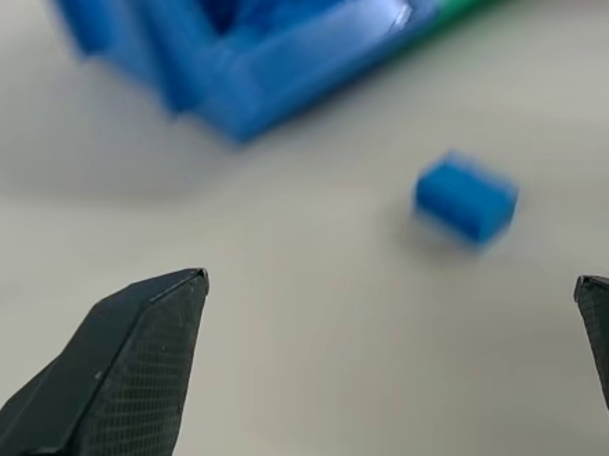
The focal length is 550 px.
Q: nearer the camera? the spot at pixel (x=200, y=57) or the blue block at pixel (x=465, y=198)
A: the blue block at pixel (x=465, y=198)
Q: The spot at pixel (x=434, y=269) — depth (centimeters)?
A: roughly 18.6cm
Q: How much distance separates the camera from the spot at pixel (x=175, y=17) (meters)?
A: roughly 0.220m
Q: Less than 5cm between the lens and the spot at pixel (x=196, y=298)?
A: no
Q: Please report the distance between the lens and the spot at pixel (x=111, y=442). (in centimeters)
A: roughly 6.4cm
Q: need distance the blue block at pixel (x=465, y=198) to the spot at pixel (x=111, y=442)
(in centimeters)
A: roughly 14.9cm
